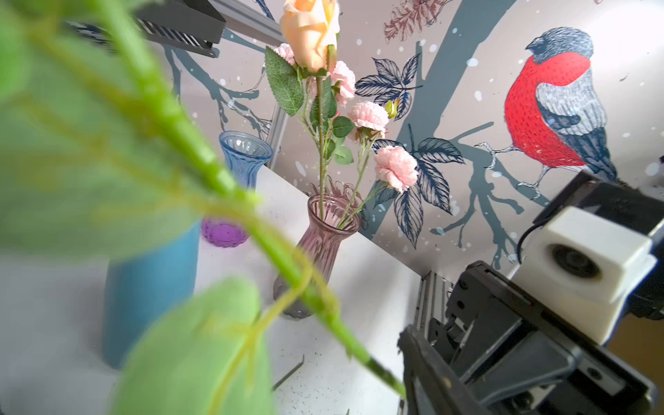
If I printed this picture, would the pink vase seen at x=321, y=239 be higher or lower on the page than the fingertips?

Higher

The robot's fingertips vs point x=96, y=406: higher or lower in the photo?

Higher

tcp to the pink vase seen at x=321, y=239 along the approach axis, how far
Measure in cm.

25.6 cm

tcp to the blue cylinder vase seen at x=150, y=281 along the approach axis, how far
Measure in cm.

11.9 cm

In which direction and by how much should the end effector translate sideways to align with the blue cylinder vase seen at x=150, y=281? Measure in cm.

Left by 18.1 cm

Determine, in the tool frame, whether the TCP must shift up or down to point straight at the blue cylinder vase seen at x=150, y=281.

Down

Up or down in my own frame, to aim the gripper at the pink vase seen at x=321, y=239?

Down

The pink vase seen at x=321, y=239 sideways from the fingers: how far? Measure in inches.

Left by 0.4 in

